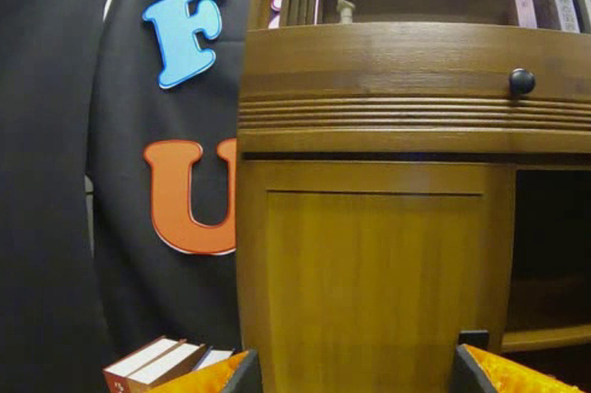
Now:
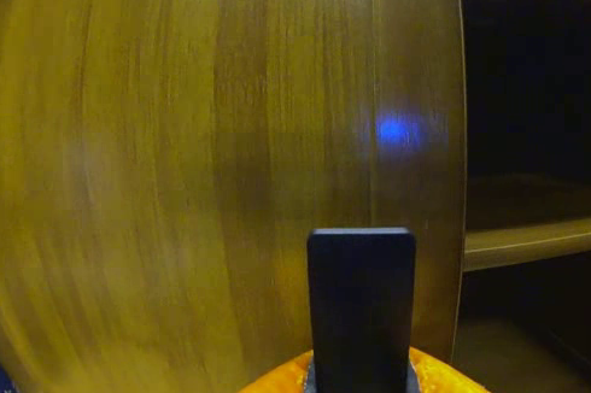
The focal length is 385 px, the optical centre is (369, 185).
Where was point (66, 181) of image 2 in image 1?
[341, 309]
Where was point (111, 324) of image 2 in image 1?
[348, 370]
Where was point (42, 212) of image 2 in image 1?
[322, 321]
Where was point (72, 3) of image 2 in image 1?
[344, 228]
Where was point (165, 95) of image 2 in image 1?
[400, 282]
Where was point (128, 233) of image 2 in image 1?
[372, 333]
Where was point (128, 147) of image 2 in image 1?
[379, 300]
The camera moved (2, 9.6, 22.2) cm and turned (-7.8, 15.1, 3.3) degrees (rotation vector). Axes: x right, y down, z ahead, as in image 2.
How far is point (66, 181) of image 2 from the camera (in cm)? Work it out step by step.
Match in image 1: (341, 309)
Lens distortion: too large to triangulate
Estimated depth ≈ 13.5 cm
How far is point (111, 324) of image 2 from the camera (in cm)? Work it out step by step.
Match in image 1: (348, 370)
Lens distortion: too large to triangulate
Estimated depth ≈ 14.8 cm
